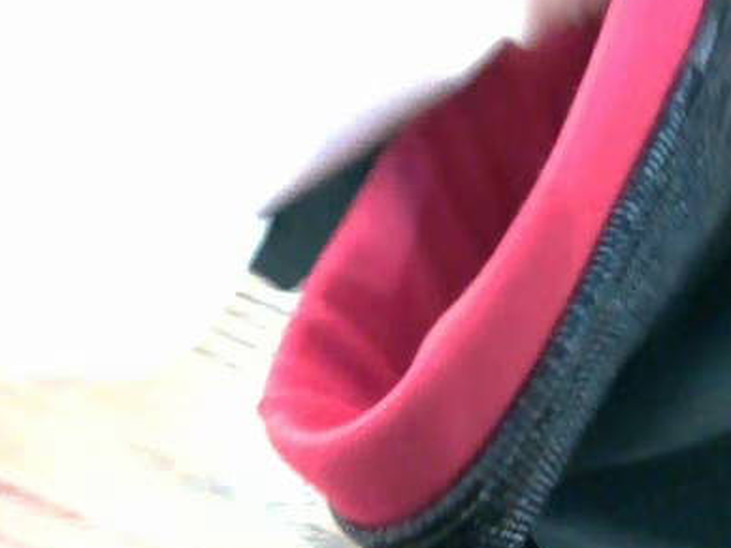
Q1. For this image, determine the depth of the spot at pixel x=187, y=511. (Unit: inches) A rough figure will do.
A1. about 8 in

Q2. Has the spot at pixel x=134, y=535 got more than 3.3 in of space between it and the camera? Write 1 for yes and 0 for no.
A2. 1

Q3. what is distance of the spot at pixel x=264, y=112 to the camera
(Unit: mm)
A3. about 169 mm

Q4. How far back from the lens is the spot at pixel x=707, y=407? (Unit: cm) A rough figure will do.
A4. about 17 cm

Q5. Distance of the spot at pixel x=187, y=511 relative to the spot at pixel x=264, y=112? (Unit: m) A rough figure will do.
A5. about 0.13 m

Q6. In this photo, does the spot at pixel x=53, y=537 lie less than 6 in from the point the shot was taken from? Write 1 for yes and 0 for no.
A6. 0

